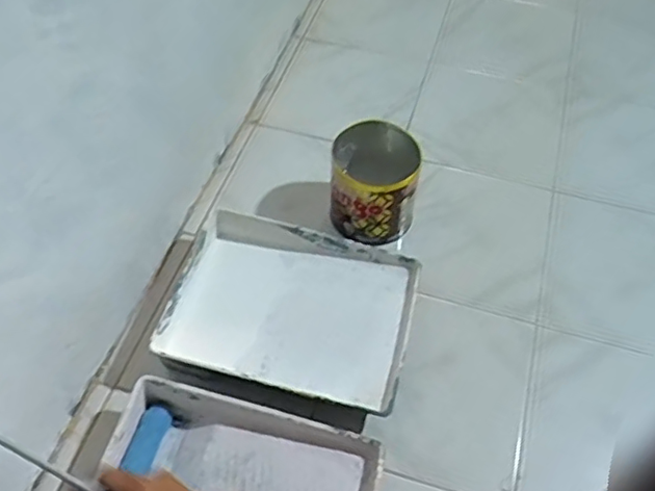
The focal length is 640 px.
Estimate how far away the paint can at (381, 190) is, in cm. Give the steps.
Endpoints: (375, 120), (375, 246)
Physical span ≈ 22.1 cm
Apparent span = 246 - 120 = 126 px
Distance from the camera = focal length · physical span / apparent span = 640 · 22.1 / 126 = 112.3 cm
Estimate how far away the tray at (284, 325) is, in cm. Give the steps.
Endpoints: (181, 278), (408, 339)
Physical span ≈ 37.2 cm
Apparent span = √((408 - 181)² + (339 - 278)²) = 235 px
Distance from the camera = focal length · physical span / apparent span = 640 · 37.2 / 235 = 101.3 cm
